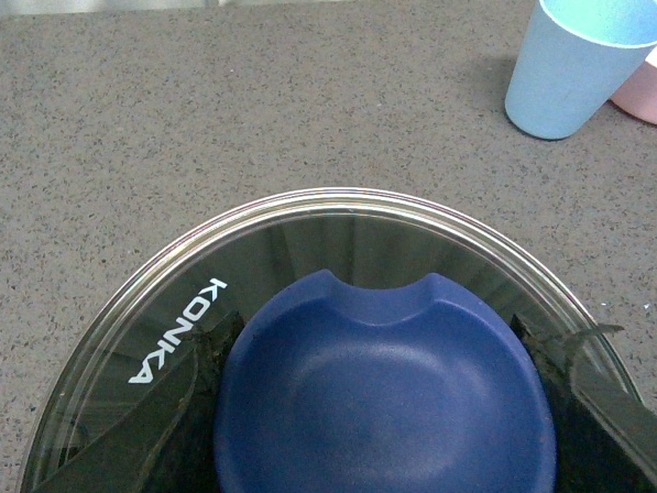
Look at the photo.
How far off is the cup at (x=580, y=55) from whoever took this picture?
about 25.0 centimeters

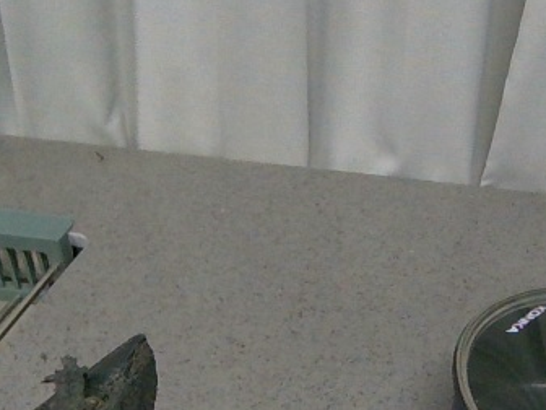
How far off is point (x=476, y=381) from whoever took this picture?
about 35.9 centimeters

